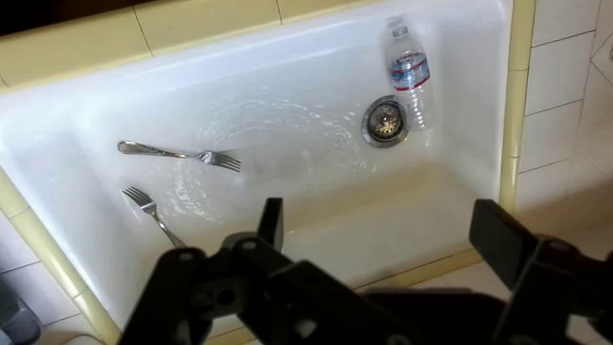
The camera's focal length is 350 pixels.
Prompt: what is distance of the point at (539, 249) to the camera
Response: 11.4 cm

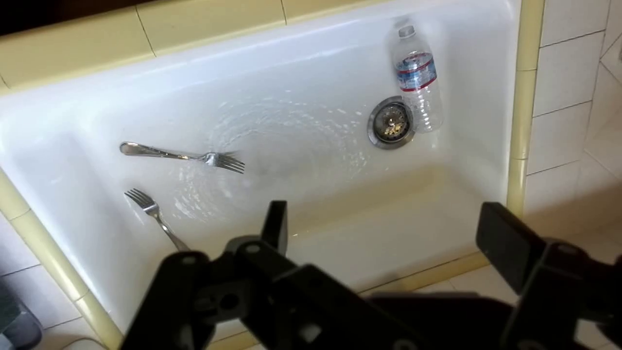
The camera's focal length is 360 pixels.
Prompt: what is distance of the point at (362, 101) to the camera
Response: 66.4 cm

